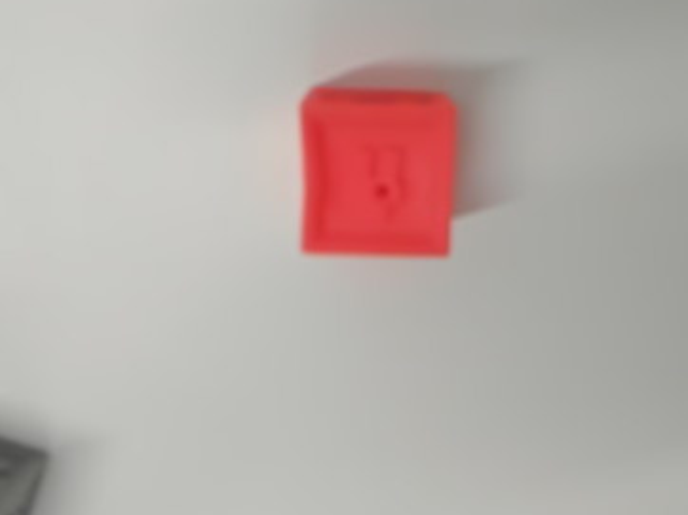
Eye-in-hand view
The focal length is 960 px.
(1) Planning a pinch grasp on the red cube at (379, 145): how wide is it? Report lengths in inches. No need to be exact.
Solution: 2 in
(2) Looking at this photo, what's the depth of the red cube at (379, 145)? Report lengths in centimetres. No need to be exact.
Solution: 33 cm
